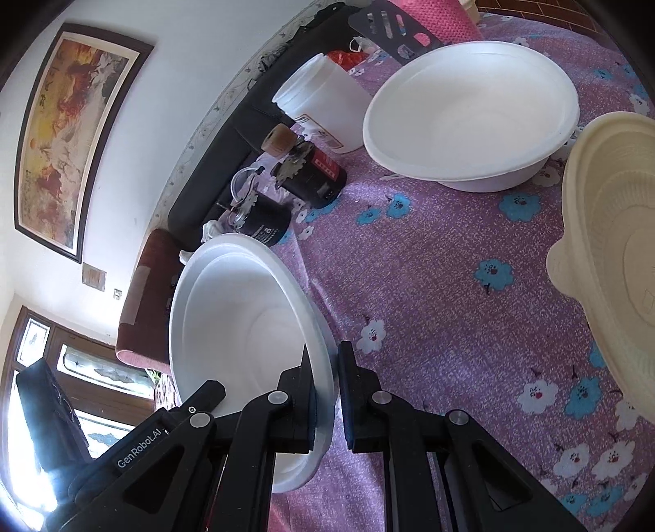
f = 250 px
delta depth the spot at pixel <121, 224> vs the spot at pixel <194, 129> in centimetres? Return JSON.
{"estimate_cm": 26.7}
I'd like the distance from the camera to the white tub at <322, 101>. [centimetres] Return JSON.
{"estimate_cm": 20.6}
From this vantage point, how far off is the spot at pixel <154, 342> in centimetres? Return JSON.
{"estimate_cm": 112.5}
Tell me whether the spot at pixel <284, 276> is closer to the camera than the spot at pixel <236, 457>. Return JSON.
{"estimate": false}
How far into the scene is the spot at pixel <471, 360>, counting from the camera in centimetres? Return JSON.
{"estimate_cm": 11.5}
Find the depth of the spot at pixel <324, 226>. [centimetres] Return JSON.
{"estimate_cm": 25.1}
